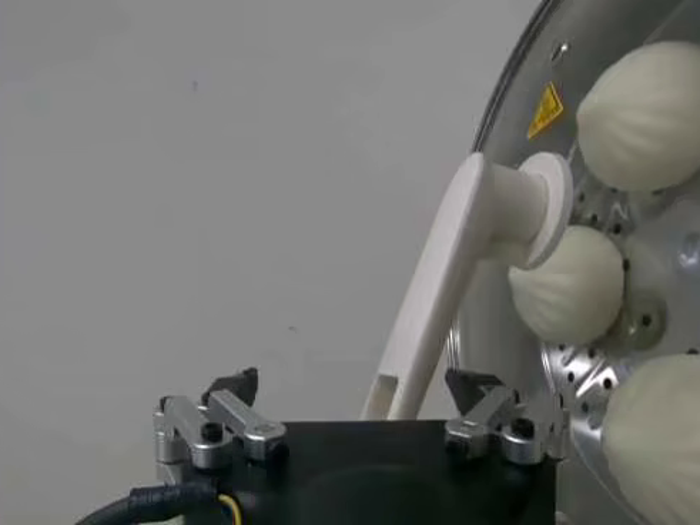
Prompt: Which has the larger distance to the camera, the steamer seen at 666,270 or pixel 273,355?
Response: pixel 273,355

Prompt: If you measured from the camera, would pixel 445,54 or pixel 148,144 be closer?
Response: pixel 148,144

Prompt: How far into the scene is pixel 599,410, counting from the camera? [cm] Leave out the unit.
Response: 28.6

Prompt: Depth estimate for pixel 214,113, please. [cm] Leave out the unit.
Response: 47.0

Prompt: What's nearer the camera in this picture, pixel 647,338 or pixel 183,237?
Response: pixel 647,338

